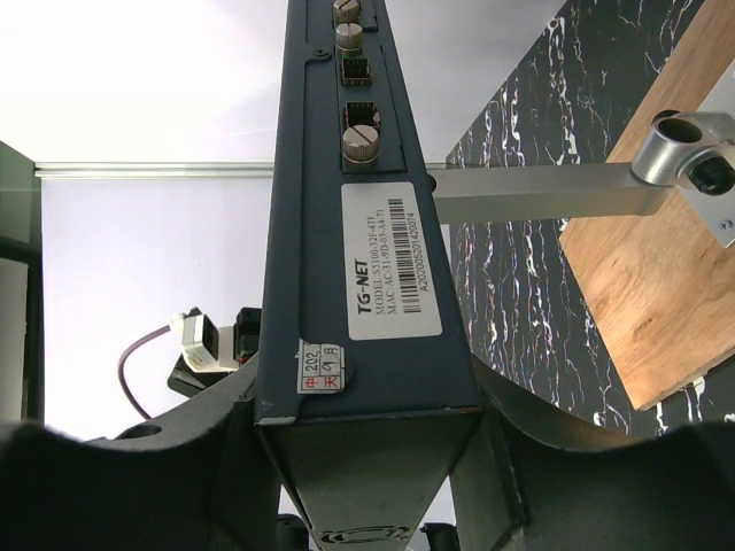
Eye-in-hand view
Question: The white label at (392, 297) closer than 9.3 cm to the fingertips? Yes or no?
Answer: Yes.

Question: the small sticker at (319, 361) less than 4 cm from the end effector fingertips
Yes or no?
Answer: No.

